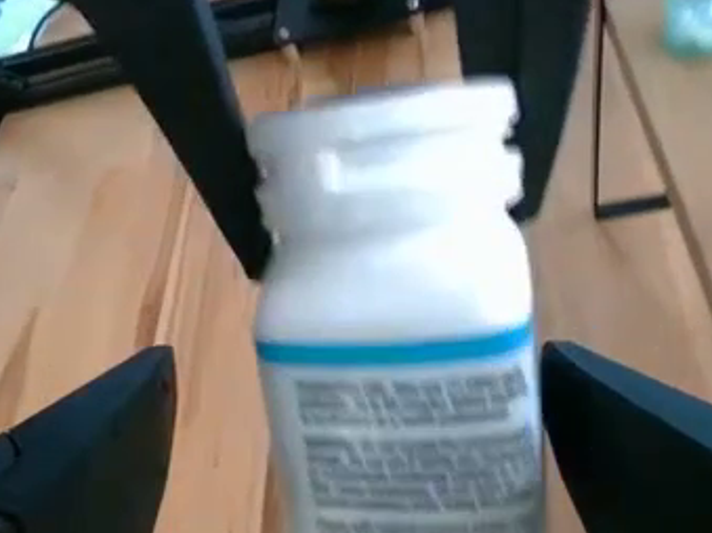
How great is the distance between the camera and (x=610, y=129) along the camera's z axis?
0.436 m

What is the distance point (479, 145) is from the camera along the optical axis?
78 millimetres

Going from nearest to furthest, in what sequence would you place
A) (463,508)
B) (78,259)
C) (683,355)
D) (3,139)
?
(463,508) < (683,355) < (78,259) < (3,139)

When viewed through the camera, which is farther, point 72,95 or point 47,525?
point 72,95

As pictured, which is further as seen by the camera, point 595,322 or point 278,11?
point 278,11

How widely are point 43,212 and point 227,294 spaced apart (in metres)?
0.206

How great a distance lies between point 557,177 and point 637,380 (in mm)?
352

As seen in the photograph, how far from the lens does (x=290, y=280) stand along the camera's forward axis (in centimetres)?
8.2

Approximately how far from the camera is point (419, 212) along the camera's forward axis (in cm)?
7.8

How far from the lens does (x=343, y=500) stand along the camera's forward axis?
0.085m

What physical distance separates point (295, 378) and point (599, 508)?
45 mm

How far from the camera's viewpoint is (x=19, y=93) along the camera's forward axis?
24.53 inches

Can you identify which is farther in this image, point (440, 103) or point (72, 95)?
point (72, 95)

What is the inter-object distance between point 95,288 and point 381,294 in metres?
0.440

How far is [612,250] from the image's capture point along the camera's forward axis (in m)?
0.390

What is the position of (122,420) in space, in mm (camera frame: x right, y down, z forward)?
(-28, 18, 79)

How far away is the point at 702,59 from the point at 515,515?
229 millimetres

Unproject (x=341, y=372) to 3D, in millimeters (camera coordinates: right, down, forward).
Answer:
(-2, 12, 80)

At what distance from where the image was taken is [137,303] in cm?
45.7

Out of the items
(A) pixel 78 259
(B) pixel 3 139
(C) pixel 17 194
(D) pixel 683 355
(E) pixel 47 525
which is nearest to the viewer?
(E) pixel 47 525

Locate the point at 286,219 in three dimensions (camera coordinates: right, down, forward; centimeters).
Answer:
(-0.8, -0.6, 8.2)

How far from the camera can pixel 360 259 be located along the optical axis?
0.079m

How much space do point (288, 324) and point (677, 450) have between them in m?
0.045
